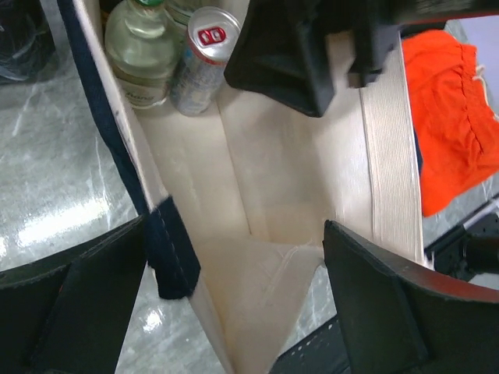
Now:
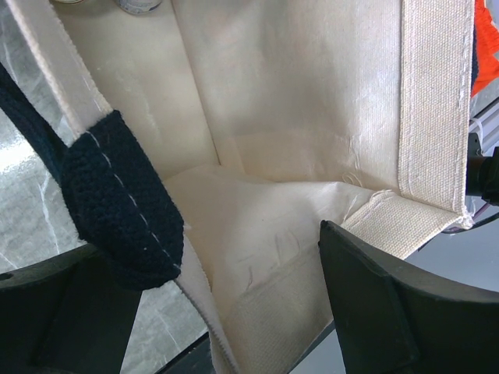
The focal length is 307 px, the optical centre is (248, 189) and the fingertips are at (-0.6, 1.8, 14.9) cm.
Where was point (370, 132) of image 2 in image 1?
[351, 203]
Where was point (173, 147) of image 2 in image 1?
[210, 216]
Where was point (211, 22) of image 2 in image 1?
[246, 122]
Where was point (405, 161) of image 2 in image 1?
[377, 224]
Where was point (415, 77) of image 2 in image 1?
[379, 163]
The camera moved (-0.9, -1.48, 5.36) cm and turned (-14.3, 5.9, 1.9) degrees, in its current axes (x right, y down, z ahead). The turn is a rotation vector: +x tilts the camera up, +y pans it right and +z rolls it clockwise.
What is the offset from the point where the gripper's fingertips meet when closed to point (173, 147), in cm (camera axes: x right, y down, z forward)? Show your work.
Match in image 1: (210, 216)
Lens distortion: small
With the camera's turn undone = (210, 216) rotated by (14.3, -5.9, -1.9) degrees = (176, 140)
Parallax in y = 140 - 147 = -7 px, too small to triangulate
Estimated depth: about 31.4 cm
Right of the camera = (x - centre x) * depth / focal length = (173 - 248) * 31.4 / 307 = -7.7 cm
Down from the camera = (y - centre y) * depth / focal length = (147 - 189) * 31.4 / 307 = -4.3 cm
From the fingertips = (right, down, depth) - fingertips = (-7.7, -4.3, 31.4) - (-0.6, 1.8, 14.9) = (-7.1, -6.1, 16.5) cm
Between the fingers? no
